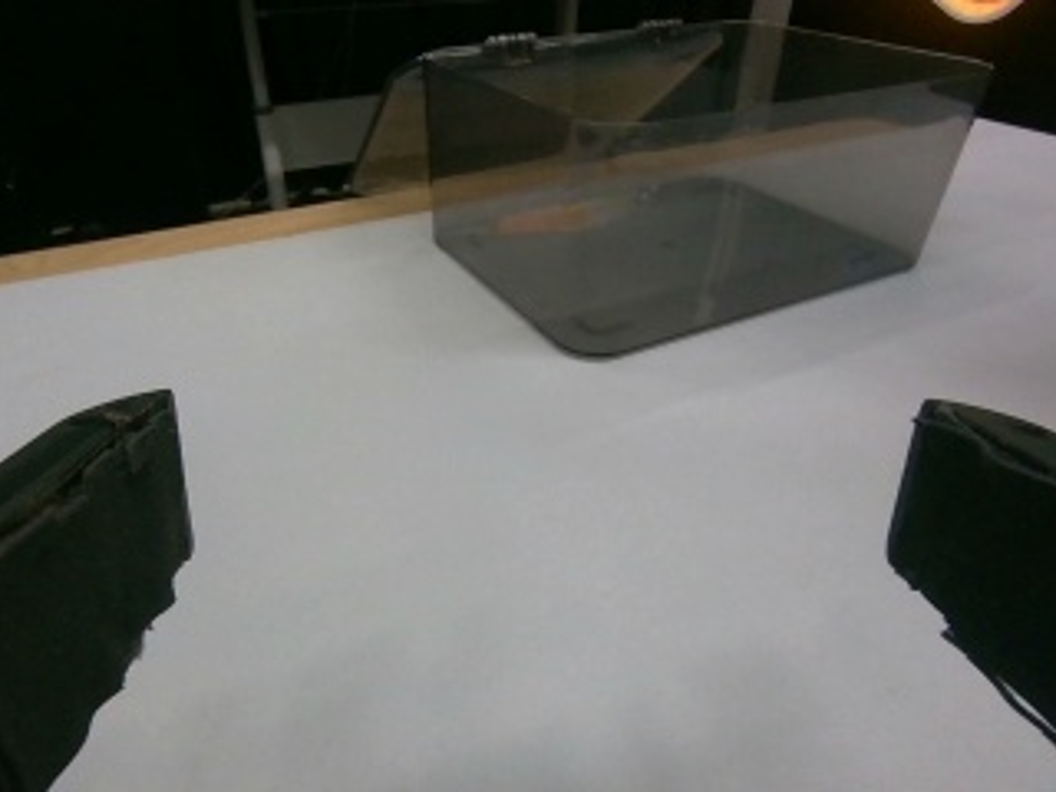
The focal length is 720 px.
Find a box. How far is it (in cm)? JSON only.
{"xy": [688, 173], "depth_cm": 27.5}
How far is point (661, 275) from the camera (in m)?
0.30
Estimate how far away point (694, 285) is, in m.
0.31
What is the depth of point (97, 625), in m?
0.07
